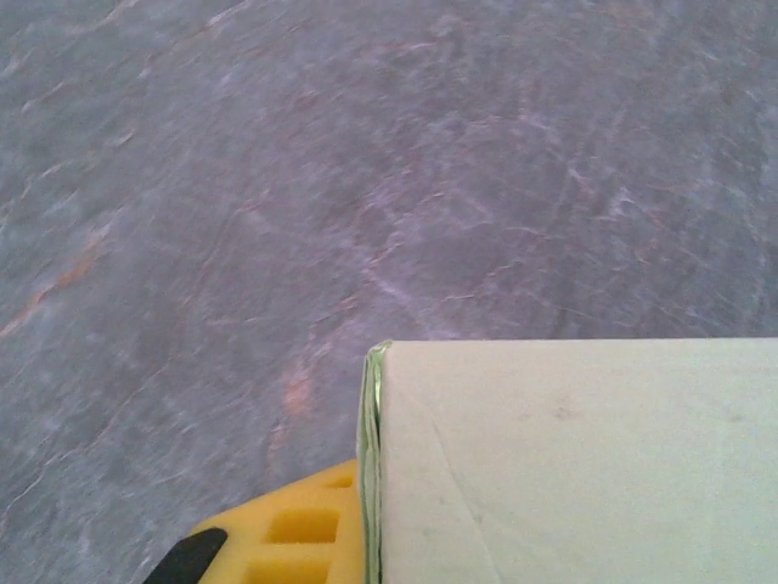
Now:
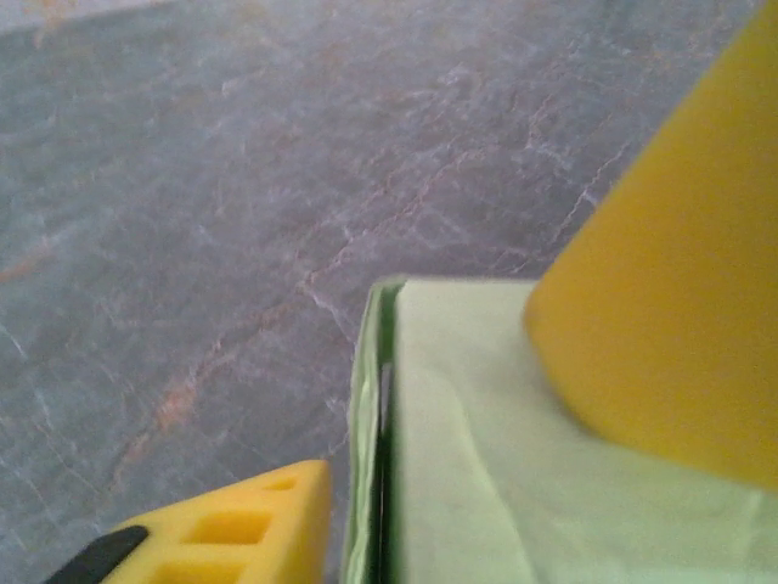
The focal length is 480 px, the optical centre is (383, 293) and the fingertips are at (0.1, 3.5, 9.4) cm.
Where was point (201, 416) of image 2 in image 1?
[321, 403]
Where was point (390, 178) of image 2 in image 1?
[414, 152]
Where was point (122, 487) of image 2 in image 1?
[278, 470]
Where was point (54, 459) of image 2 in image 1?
[210, 456]
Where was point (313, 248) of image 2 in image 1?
[366, 233]
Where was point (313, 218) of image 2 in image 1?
[356, 199]
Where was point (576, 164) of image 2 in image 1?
[562, 139]
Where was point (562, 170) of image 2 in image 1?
[551, 145]
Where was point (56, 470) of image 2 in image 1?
[217, 465]
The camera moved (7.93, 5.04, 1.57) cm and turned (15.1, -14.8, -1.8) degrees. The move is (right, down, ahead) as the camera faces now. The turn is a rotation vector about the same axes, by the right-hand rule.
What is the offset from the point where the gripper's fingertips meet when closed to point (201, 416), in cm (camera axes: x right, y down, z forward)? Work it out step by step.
Same point in image 1: (321, 403)
Lens distortion: small
Corrected for the turn = (321, 403) rotated by (-15.1, 14.8, 1.8) degrees = (441, 548)
Disparity in x = 441 - 201 = 240 px
Pixels from centre = 441 - 383 = 58 px
Depth = (focal length * move right - pixels from centre * move ahead) / disparity = (480 * 7.93 - 58 * 1.57) / 240 = (3806.4 - 91.06) / 240 = 3715.34 / 240 = 15.5 cm
Right of the camera = (x - centre x) * depth / focal length = (201 - 383) * 15.5 / 480 = -5.9 cm
Down from the camera = (y - centre y) * depth / focal length = (416 - 293) * 15.5 / 480 = 4.0 cm
Offset = (right, down, depth) - fingertips = (-5.9, 4.0, 15.5) - (0.1, 3.5, 9.4) = (-6.0, 0.5, 6.1) cm
Between the fingers? no
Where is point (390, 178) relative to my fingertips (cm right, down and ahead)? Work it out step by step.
Same point in image 1: (414, 152)
Lens distortion: small
Corrected for the turn = (414, 152) rotated by (-15.1, 14.8, 1.8) degrees = (543, 282)
Disparity in x = 543 - 390 = 153 px
Pixels from centre = 543 - 383 = 160 px
Depth = (focal length * move right - pixels from centre * move ahead) / disparity = (480 * 7.93 - 160 * 1.57) / 153 = (3806.4 - 251.2) / 153 = 3555.2 / 153 = 23.2 cm
Right of the camera = (x - centre x) * depth / focal length = (390 - 383) * 23.2 / 480 = 0.3 cm
Down from the camera = (y - centre y) * depth / focal length = (178 - 293) * 23.2 / 480 = -5.6 cm
Offset = (right, down, depth) - fingertips = (0.3, -5.6, 23.2) - (0.1, 3.5, 9.4) = (0.2, -9.1, 13.8) cm
Between the fingers? no
